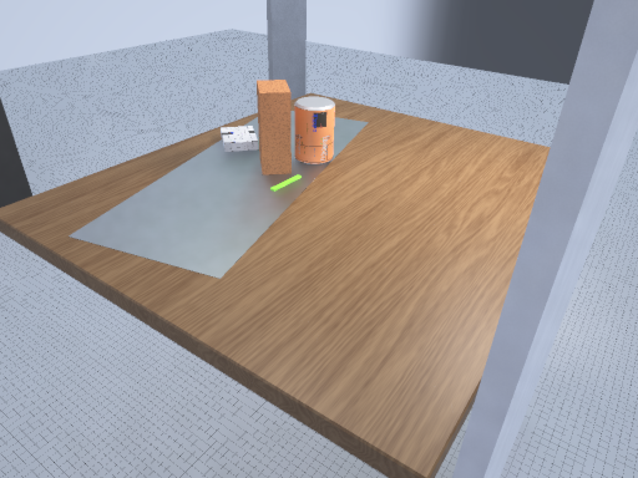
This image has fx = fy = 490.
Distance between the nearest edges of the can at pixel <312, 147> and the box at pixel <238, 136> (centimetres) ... 7.9
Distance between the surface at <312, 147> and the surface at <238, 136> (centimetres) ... 17.7
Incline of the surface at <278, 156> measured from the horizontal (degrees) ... 90
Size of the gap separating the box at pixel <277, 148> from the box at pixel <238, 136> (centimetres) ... 4.2
